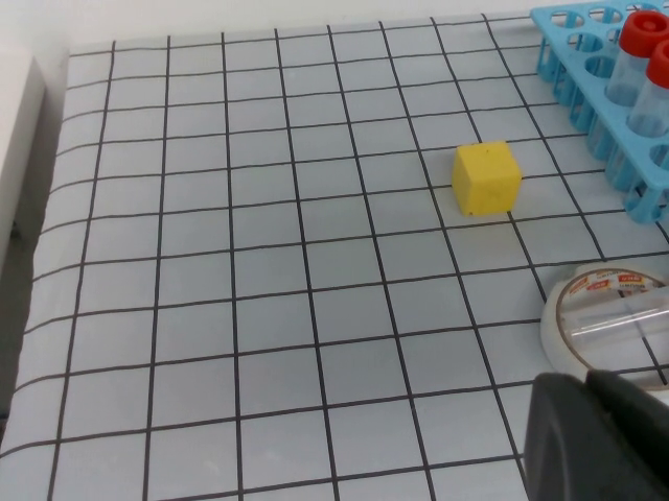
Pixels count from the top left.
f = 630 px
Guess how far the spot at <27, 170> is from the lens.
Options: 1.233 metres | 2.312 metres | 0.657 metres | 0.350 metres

0.657 metres

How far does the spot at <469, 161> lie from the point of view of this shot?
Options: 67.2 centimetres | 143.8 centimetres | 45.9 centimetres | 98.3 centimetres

45.9 centimetres

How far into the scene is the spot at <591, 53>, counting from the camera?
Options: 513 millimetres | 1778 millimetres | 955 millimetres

513 millimetres

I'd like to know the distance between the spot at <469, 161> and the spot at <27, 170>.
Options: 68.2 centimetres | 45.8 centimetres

45.8 centimetres

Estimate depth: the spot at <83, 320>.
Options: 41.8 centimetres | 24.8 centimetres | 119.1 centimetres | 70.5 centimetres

41.8 centimetres

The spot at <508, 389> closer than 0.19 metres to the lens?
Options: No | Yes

No

